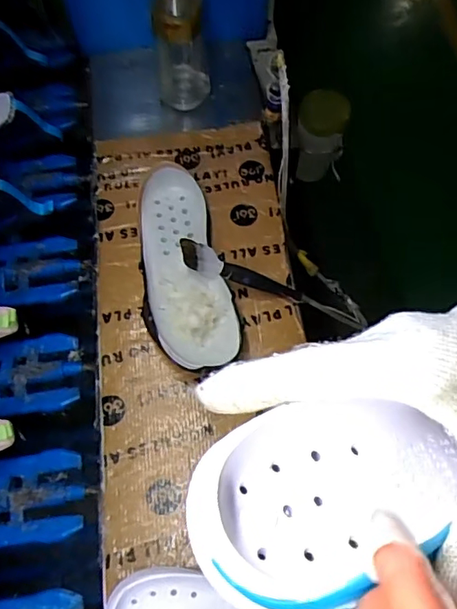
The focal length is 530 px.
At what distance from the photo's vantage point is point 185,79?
2.546 feet

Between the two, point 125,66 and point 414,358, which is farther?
point 125,66

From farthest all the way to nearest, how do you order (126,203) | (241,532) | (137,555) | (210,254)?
(126,203) > (210,254) > (137,555) > (241,532)

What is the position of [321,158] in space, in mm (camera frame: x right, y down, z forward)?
(149, -234, 867)

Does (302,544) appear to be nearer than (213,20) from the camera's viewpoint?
Yes

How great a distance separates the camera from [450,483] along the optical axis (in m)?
0.231

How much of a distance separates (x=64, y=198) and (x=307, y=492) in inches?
24.95

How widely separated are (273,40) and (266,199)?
1.066 ft

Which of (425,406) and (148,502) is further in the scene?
(148,502)

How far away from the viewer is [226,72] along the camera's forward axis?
2.665ft

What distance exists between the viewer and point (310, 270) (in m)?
0.808

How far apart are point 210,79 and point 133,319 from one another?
392mm

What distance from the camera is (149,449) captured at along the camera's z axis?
0.557 m

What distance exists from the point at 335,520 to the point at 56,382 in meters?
0.487

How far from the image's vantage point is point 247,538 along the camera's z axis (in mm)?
201

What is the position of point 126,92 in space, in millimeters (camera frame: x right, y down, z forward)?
(-152, -314, 797)

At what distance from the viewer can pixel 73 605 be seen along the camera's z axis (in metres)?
0.530

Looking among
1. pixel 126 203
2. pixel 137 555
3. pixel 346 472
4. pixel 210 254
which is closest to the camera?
pixel 346 472

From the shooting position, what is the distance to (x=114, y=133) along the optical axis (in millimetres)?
774

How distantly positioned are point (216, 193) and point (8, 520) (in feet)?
1.493

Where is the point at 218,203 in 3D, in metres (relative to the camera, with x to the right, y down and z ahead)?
(-0.013, -0.130, 0.693)

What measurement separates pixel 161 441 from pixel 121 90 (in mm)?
529

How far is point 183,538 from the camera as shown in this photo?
0.516 metres
